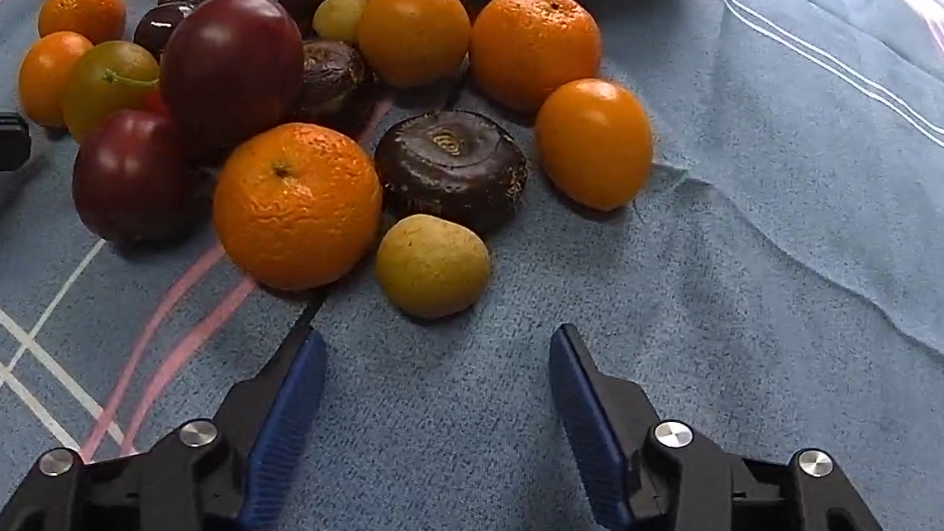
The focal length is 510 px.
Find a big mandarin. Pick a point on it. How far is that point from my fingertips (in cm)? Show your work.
Where the fingertips would meet: at (443, 347), depth ≈ 12.9 cm
Big mandarin: at (295, 208), depth ≈ 11.4 cm
Forward = object depth − fingertip depth = 11.4 − 12.9 = -1.5 cm
Right of the fingertips ≈ -3.4 cm
Down from the fingertips ≈ -3.6 cm
Straight-line distance = √(forward² + right² + down²) = √((-1.5)² + (-3.4)² + (-3.6)²) = 5.2 cm
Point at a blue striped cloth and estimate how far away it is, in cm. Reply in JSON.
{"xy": [828, 265], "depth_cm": 14.0}
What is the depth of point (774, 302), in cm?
13.1
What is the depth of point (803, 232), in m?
0.148
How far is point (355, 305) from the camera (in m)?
0.131
